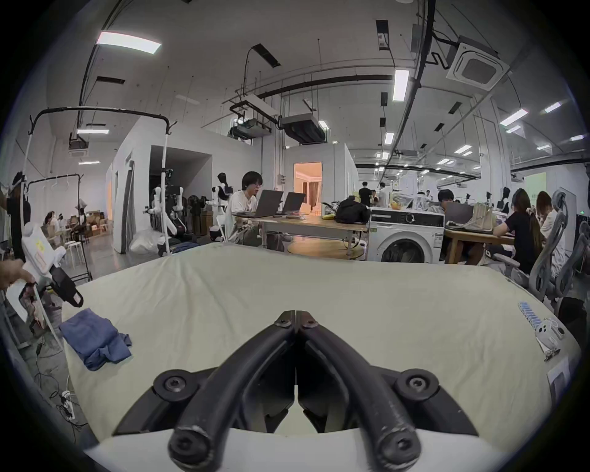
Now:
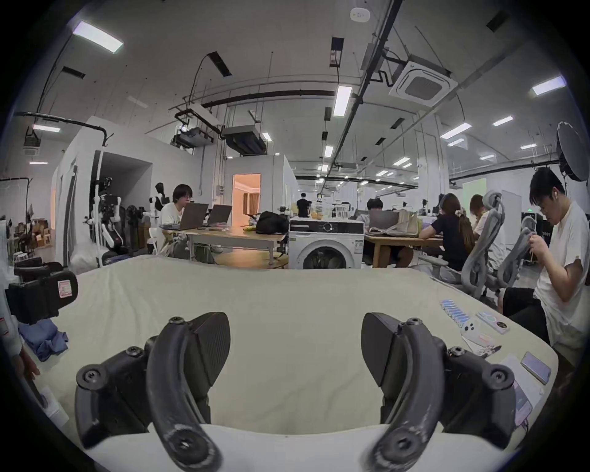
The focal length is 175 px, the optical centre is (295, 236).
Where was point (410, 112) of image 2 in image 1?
[467, 96]
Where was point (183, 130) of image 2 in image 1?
[240, 122]
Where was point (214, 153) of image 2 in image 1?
[272, 143]
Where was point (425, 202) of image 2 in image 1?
[489, 195]
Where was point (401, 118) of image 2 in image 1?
[458, 102]
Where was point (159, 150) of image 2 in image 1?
[217, 142]
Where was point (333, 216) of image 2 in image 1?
[410, 206]
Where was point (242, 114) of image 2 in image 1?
[297, 103]
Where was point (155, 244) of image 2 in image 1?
[223, 231]
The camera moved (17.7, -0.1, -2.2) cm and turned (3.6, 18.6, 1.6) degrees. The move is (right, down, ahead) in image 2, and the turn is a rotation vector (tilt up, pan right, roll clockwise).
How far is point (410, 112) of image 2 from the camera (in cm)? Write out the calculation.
Same point in image 1: (467, 96)
Lens distortion: too large to triangulate
Depth ≈ 418.7 cm
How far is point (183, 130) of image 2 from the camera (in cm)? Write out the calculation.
Same point in image 1: (240, 122)
Lens distortion: too large to triangulate
Depth ≈ 415.7 cm
